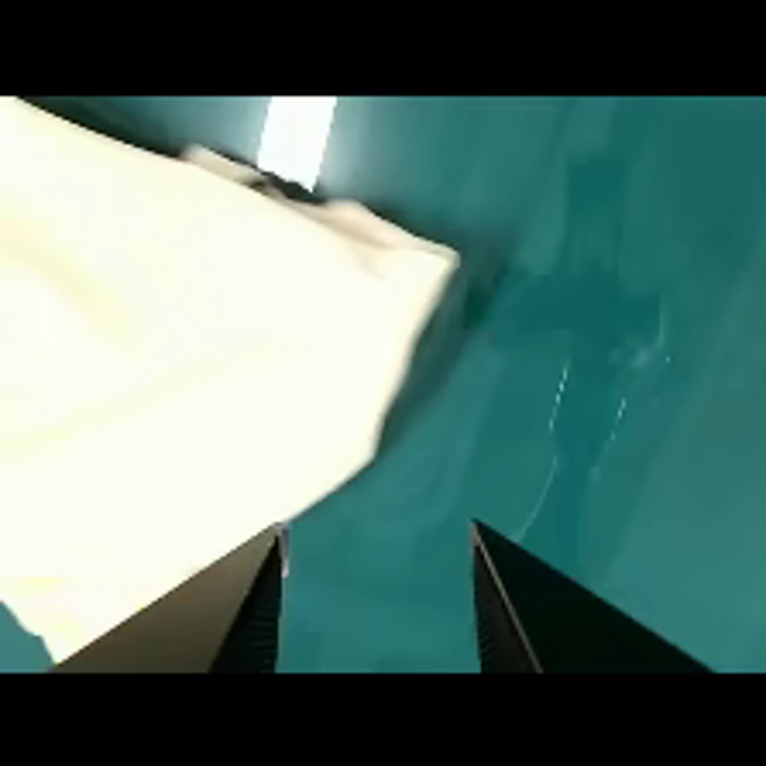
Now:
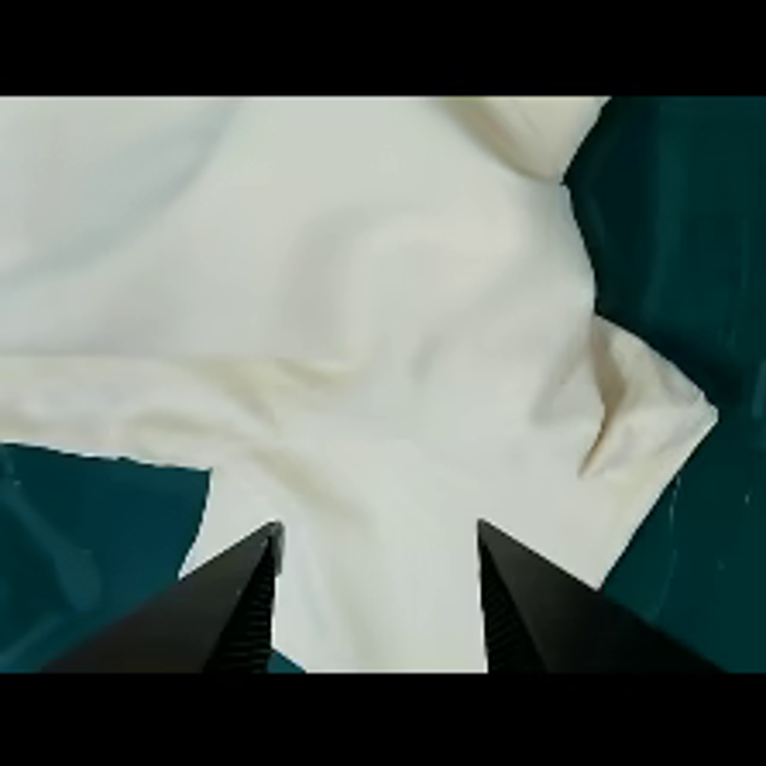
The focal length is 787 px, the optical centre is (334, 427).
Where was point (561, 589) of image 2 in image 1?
on the gripper
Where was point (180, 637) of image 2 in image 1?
on the gripper
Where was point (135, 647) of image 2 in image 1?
on the gripper
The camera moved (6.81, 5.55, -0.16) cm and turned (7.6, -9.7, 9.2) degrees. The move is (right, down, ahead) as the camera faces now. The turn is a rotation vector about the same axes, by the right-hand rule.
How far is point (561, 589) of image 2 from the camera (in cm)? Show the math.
Match in image 1: it moves with the camera, so can't triangulate
Estimated depth ~ 13.4 cm
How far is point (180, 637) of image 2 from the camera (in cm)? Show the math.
Match in image 1: it moves with the camera, so can't triangulate
Estimated depth ~ 11.2 cm
